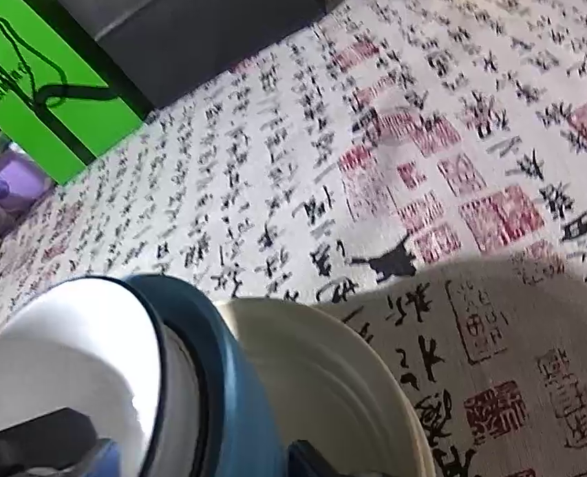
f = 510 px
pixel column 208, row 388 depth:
11 centimeters
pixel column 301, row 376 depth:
19 centimeters
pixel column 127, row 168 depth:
58 centimeters
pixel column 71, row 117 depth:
65 centimeters
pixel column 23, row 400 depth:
15 centimeters
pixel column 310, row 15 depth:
56 centimeters
